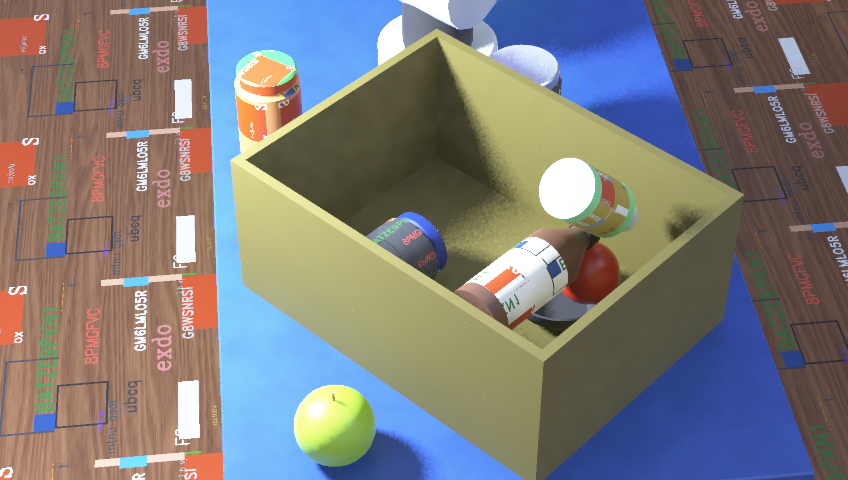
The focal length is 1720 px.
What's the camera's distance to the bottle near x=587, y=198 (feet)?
5.2 feet.

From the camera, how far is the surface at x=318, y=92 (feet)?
6.7 feet.

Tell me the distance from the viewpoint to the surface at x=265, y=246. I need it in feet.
5.7 feet.

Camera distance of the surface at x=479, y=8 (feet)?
6.5 feet.

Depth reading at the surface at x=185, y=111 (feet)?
10.1 feet.

